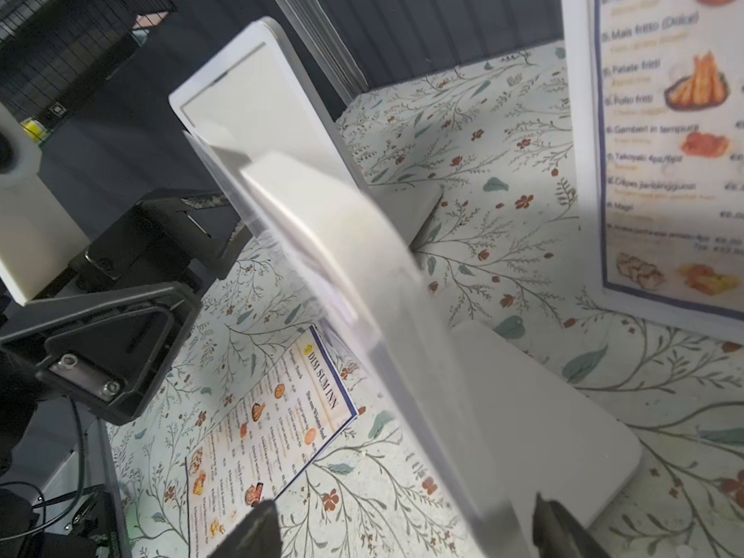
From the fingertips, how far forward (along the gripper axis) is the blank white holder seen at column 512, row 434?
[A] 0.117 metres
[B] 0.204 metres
A

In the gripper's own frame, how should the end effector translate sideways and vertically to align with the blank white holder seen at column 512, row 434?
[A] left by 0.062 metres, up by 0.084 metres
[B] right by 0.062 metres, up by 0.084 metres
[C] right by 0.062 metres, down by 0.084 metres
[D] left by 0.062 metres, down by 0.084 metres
C

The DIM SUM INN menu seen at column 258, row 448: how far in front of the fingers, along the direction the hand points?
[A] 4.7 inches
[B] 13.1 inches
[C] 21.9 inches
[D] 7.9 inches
D

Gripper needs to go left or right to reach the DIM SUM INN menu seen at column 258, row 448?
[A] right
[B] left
B

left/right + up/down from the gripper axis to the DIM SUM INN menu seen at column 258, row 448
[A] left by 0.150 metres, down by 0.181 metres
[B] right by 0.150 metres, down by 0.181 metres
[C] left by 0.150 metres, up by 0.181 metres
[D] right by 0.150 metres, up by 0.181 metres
A

